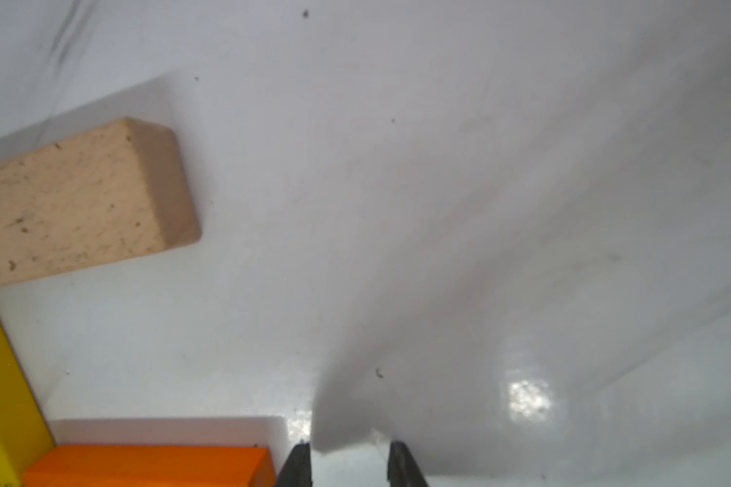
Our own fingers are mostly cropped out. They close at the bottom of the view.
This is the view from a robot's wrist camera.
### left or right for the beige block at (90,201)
left

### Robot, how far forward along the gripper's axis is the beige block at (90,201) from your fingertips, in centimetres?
about 1.4 cm

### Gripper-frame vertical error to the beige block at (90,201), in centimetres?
up by 6.9 cm

